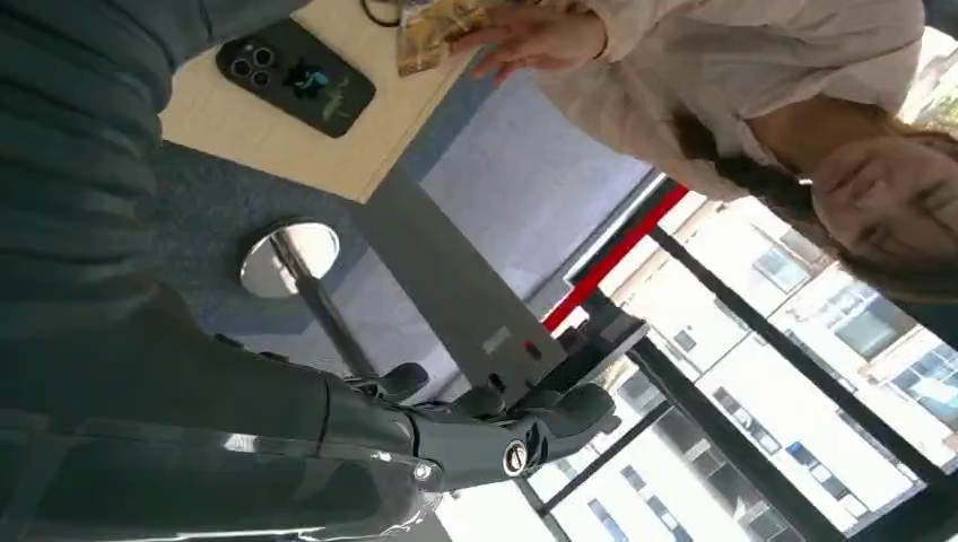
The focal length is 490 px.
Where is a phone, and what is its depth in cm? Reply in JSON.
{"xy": [277, 61], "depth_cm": 43.6}
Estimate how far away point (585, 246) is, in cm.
327.7
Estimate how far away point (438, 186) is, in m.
1.897
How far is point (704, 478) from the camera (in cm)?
297.0
